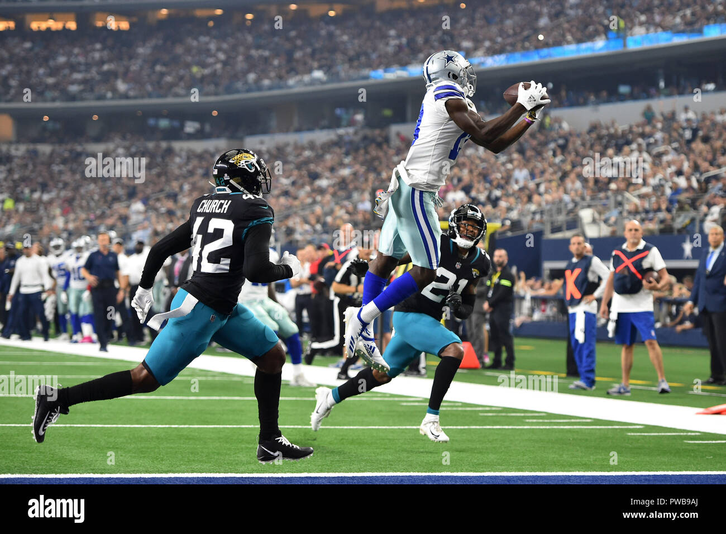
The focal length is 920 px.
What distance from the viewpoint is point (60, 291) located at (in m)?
21.3

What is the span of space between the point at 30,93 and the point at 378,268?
45545mm

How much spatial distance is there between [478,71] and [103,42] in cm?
2425

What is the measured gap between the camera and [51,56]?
166 feet

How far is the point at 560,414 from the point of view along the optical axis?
959 cm

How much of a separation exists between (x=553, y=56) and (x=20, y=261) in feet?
75.3

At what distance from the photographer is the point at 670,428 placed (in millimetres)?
8539

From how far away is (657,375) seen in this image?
49.3 feet

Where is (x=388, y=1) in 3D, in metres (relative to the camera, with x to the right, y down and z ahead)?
(1.31, -13.41, 46.22)

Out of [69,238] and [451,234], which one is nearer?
[451,234]

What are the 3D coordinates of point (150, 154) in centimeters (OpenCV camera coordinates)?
(-1090, -577, 4694)

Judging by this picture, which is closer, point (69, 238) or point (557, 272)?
point (557, 272)

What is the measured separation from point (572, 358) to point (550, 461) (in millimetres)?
7703

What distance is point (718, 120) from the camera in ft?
91.4

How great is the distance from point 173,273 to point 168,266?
281 mm

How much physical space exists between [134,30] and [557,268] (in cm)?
3445

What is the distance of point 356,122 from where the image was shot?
43.2m

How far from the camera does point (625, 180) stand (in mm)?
26516

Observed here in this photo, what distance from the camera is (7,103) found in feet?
158

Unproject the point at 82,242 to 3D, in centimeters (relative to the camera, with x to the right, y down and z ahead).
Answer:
(-564, -50, 1844)

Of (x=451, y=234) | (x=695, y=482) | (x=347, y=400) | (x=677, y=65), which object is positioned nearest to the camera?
(x=695, y=482)

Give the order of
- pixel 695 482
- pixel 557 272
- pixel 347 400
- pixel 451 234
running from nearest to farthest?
pixel 695 482 < pixel 451 234 < pixel 347 400 < pixel 557 272

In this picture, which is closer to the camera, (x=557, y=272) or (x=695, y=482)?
(x=695, y=482)
